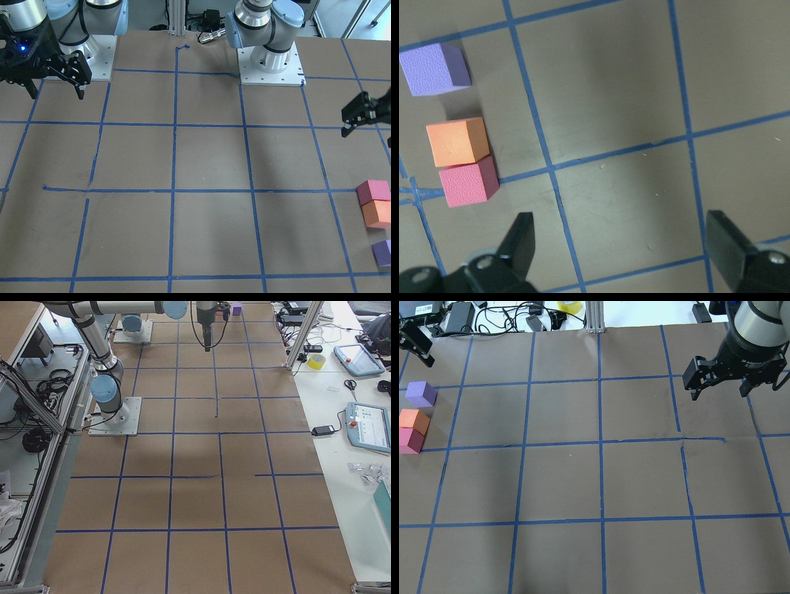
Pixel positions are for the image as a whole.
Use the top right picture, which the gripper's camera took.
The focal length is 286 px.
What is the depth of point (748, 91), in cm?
46.1
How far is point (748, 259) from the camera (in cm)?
10.4
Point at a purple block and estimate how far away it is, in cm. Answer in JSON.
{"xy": [432, 68], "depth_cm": 37.5}
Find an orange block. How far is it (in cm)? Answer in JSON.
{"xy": [455, 142], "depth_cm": 40.6}
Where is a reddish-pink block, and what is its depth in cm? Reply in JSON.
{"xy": [465, 181], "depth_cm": 42.1}
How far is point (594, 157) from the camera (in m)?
0.48
